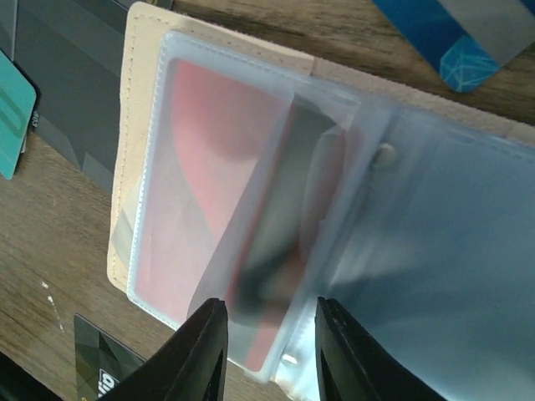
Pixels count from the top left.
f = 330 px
Is the statement 'the teal card seen at x=17, y=92 is to the left of the gripper, as the camera sees it' false or true? Format: JSON
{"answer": "true"}
After img = np.fliplr(img), which side of the teal card seen at x=17, y=92 is the black Vip card seen at x=104, y=362 on, left or right? Format: JSON
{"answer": "left"}
